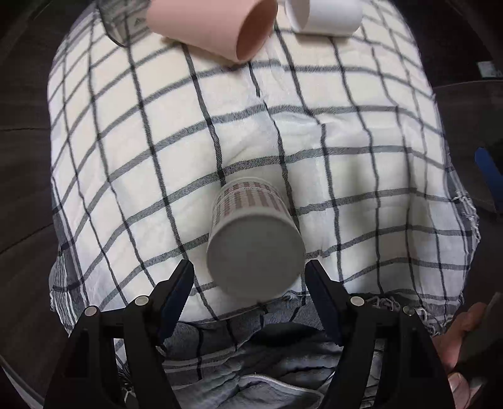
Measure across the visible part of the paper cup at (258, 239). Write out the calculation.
True size ≈ 4.8 cm
Edge pixels: (210, 232), (304, 246)
Size in pixels = √((304 − 210)² + (246 − 232)²) = 95 px
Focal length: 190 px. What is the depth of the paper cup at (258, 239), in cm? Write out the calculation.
Distance = focal length × true size / size in pixels = 190 × 4.8 / 95 = 9.6 cm
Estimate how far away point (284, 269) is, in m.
0.098
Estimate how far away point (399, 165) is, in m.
0.174
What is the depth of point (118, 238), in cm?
18.4
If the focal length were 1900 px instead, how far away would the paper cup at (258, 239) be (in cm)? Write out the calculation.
Distance = focal length × true size / size in pixels = 1900 × 4.8 / 95 = 96.0 cm
